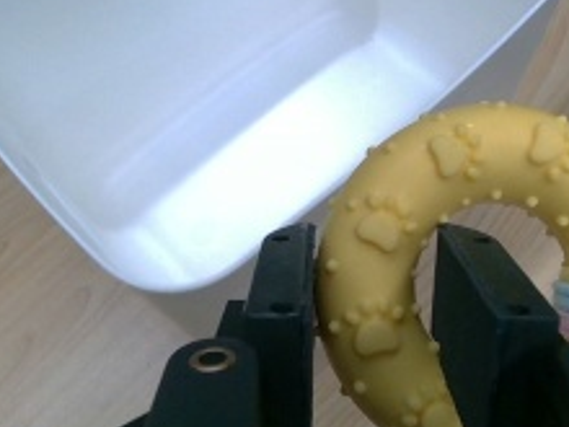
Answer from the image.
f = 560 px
Could you figure out which of pixel (156,3) and pixel (11,205) is farther away?
Pixel (11,205) is further.

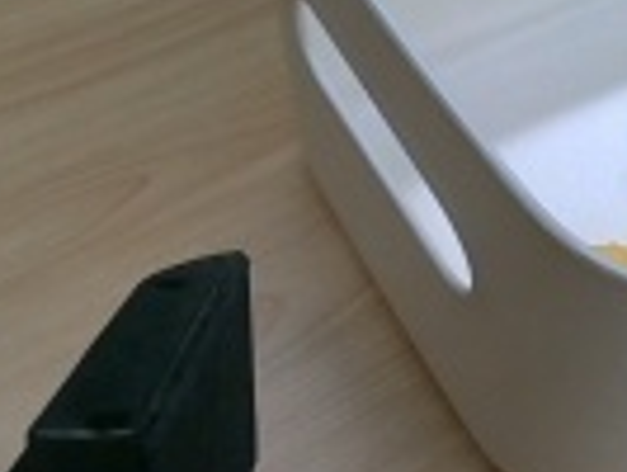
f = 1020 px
Could you figure out which of pixel (285,153) and pixel (558,379) is farther away?
Pixel (285,153) is further.

